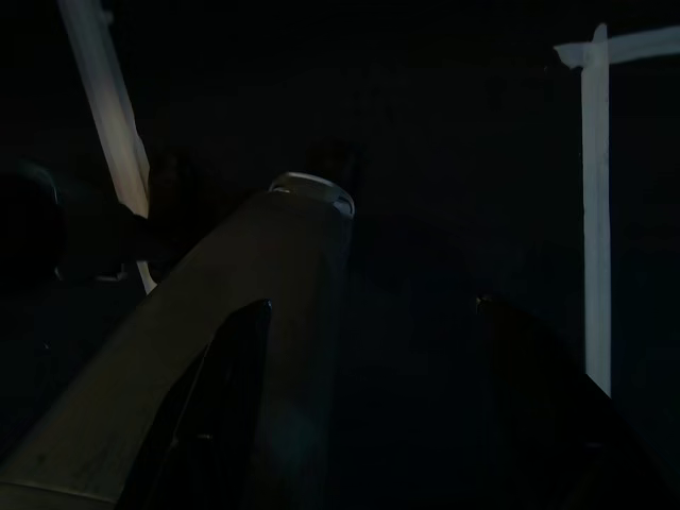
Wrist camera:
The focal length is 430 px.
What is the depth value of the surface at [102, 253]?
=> Its depth is about 37.7 cm.
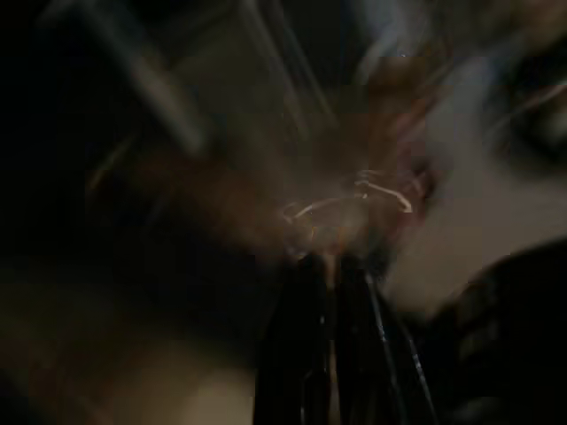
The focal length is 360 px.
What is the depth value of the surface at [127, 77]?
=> Its depth is about 89.2 cm.
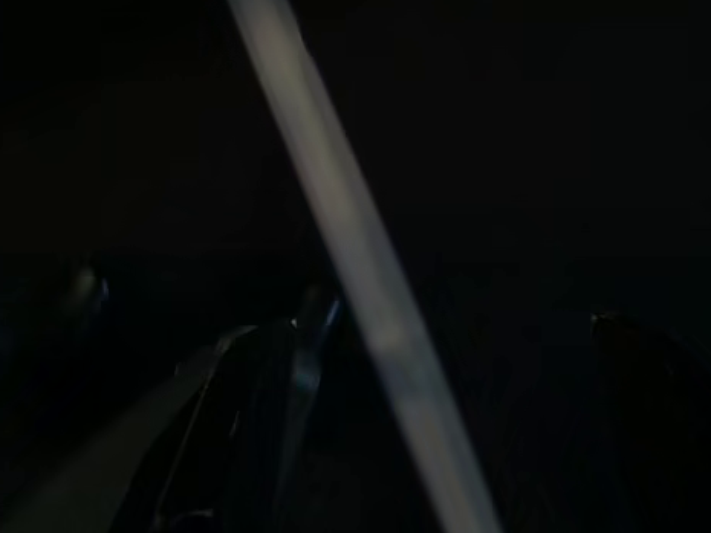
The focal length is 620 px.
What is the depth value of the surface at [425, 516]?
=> Its depth is about 62.9 cm.
